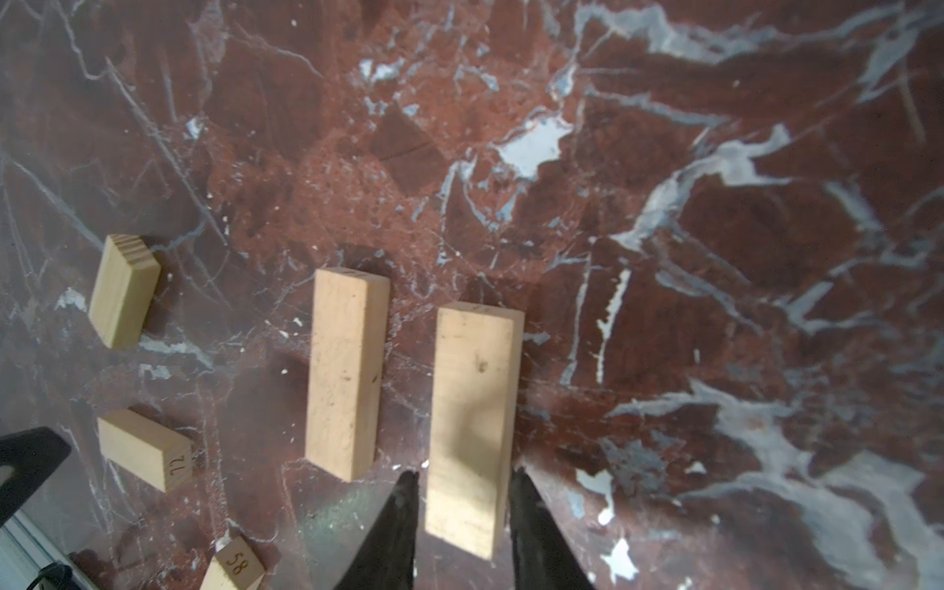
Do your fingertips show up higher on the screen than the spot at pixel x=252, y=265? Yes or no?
No.
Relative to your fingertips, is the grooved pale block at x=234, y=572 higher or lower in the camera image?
The grooved pale block at x=234, y=572 is lower in the camera image.
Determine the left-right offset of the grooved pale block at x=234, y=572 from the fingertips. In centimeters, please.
From here, 11.7 cm left.
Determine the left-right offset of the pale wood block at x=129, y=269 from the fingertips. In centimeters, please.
From here, 17.8 cm left.
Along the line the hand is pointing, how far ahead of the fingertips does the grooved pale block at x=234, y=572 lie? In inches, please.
Close to 1.4 in.
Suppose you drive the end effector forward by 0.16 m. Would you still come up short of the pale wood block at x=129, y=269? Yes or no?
no
